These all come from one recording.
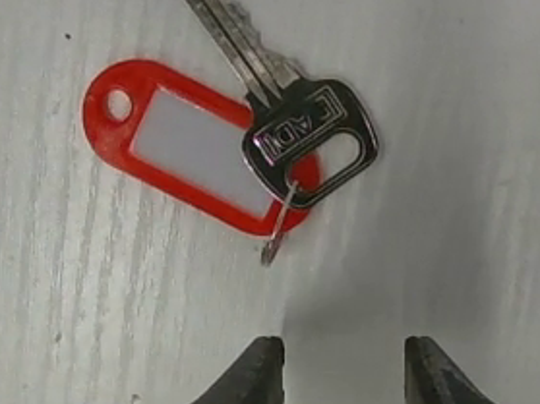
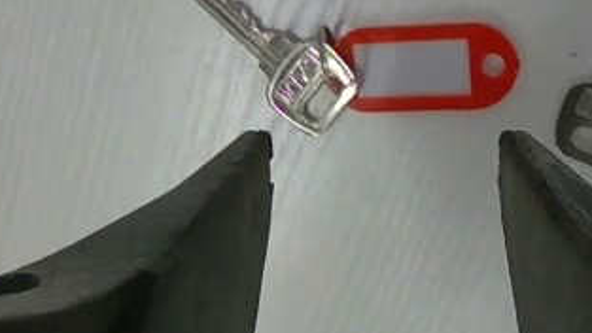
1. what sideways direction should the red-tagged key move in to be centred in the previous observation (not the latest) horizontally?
right
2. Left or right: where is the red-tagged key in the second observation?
right
